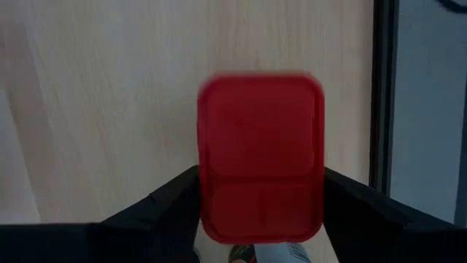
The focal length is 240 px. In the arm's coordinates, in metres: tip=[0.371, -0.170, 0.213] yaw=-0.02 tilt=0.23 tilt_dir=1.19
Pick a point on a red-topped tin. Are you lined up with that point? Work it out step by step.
Red-topped tin: pixel (260, 158)
Going straight down, the gripper lands at: (258, 172)
Offset right in the image ≈ -0.002 m
Offset up in the image ≈ 0.013 m
Image right, in the arm's axes = (cos(yaw), sin(yaw)) = (cos(-0.02), sin(-0.02)) = (1.000, -0.020)
Image up, in the arm's axes = (-sin(yaw), cos(yaw)) = (0.020, 1.000)
Move = offset right × image right + offset up × image up = -0.002 × (1.000, -0.020) + 0.013 × (0.020, 1.000) = (-0.002, 0.013) m
New position = tip + move = (0.371, -0.170) + (-0.002, 0.013) = (0.369, -0.157) m
Distance to move = √((-0.002)² + 0.013²) = 0.013 m
Lined up (within 0.02 m)? 0.013 < 0.02, so yes
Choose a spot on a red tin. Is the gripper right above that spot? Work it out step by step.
Red tin: pixel (211, 175)
Going straight down, the gripper lands at: (258, 172)
Offset right in the image ≈ -0.020 m
Offset up in the image ≈ 0.006 m
Image right, in the arm's axes = (cos(yaw), sin(yaw)) = (cos(-0.02), sin(-0.02)) = (1.000, -0.020)
Image up, in the arm's axes = (-sin(yaw), cos(yaw)) = (0.020, 1.000)
Move = offset right × image right + offset up × image up = -0.020 × (1.000, -0.020) + 0.006 × (0.020, 1.000) = (-0.020, 0.006) m
New position = tip + move = (0.371, -0.170) + (-0.020, 0.006) = (0.351, -0.164) m
Distance to move = √((-0.020)² + 0.006²) = 0.021 m
Lined up (within 0.02 m)? 0.021 ≥ 0.02, so no
